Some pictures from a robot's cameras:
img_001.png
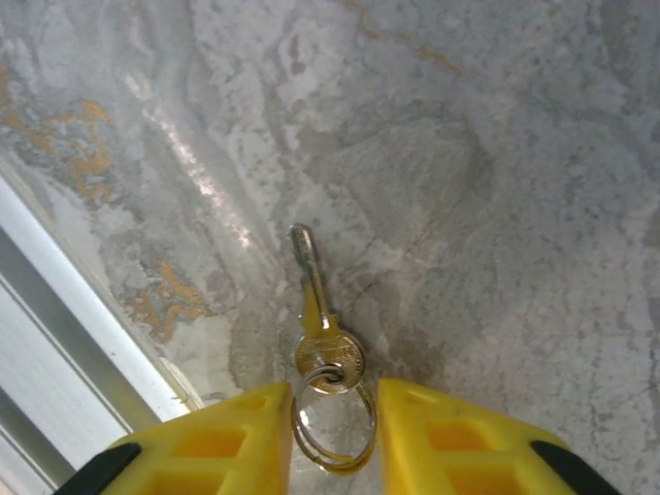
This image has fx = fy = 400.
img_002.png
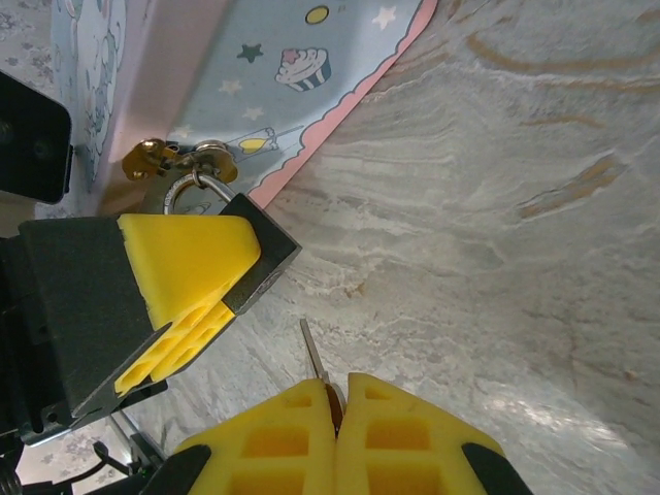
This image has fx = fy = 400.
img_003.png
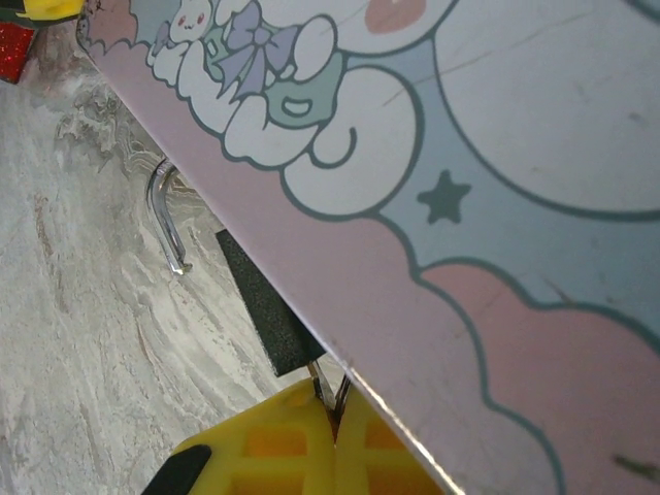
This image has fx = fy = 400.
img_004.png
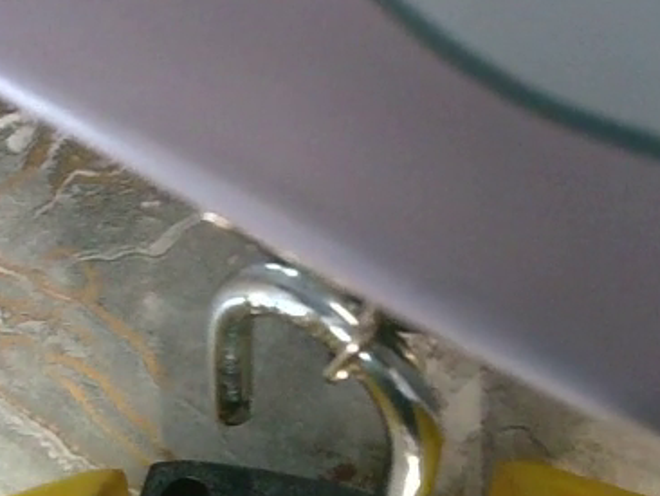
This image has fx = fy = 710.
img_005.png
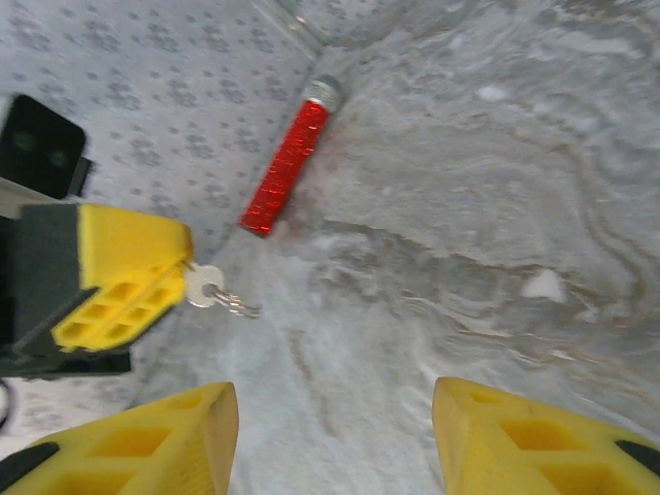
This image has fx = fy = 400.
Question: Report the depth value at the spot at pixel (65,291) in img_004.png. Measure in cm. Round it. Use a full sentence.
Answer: The z-distance from the camera to the spot at pixel (65,291) in img_004.png is 10 centimeters.

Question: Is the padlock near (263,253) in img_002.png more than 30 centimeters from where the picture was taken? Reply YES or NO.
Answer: NO

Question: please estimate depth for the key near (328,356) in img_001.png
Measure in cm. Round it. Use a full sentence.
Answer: Measured from the camera, the key near (328,356) in img_001.png is 9 centimeters away.

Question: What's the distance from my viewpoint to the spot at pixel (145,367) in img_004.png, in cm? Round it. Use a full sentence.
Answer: The z-distance from the camera to the spot at pixel (145,367) in img_004.png is 10 centimeters.

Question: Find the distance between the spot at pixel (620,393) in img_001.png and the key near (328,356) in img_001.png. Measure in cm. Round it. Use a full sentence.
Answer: distance from the spot at pixel (620,393) in img_001.png to the key near (328,356) in img_001.png is roughly 7 centimeters

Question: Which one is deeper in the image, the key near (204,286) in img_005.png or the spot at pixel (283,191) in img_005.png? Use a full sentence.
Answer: In terms of distance to the camera, between the spot at pixel (283,191) in img_005.png and the key near (204,286) in img_005.png the larger belongs to the spot at pixel (283,191) in img_005.png.

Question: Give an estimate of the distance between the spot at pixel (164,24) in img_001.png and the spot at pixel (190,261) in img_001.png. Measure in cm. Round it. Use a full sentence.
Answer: The distance from the spot at pixel (164,24) in img_001.png to the spot at pixel (190,261) in img_001.png is 5 centimeters.

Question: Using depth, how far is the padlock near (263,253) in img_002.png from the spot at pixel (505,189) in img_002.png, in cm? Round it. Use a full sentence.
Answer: As the crow flies, the padlock near (263,253) in img_002.png to the spot at pixel (505,189) in img_002.png is 7 centimeters.

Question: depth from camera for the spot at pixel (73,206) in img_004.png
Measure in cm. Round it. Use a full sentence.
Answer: The distance between the camera and the spot at pixel (73,206) in img_004.png comes out to 10 centimeters.

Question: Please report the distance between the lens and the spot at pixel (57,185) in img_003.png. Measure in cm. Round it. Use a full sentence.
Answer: Relative to the camera, the spot at pixel (57,185) in img_003.png sits at a depth of 29 centimeters.

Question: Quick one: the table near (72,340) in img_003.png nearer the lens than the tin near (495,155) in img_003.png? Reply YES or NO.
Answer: NO

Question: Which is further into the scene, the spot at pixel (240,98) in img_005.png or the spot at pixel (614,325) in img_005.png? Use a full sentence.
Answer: Between the spot at pixel (240,98) in img_005.png and the spot at pixel (614,325) in img_005.png, the one lying at greater depth is the spot at pixel (240,98) in img_005.png.

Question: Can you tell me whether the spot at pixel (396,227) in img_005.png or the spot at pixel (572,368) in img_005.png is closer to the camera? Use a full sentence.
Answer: Between the spot at pixel (396,227) in img_005.png and the spot at pixel (572,368) in img_005.png, the one that comes first in depth is the spot at pixel (572,368) in img_005.png.

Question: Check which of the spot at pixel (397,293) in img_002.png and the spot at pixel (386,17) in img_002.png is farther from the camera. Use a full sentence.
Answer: Comparing the spot at pixel (386,17) in img_002.png and the spot at pixel (397,293) in img_002.png, the more distant object is the spot at pixel (397,293) in img_002.png.

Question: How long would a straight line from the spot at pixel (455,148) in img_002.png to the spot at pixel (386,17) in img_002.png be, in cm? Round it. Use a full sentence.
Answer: The spot at pixel (455,148) in img_002.png and the spot at pixel (386,17) in img_002.png are 4 centimeters apart.

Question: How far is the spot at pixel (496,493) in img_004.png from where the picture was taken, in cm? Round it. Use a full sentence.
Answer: The scene depth at the spot at pixel (496,493) in img_004.png is 9 centimeters.

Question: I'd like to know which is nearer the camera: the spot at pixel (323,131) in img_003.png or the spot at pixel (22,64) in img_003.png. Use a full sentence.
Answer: For the spot at pixel (323,131) in img_003.png versus the spot at pixel (22,64) in img_003.png, closer to the camera is the spot at pixel (323,131) in img_003.png.

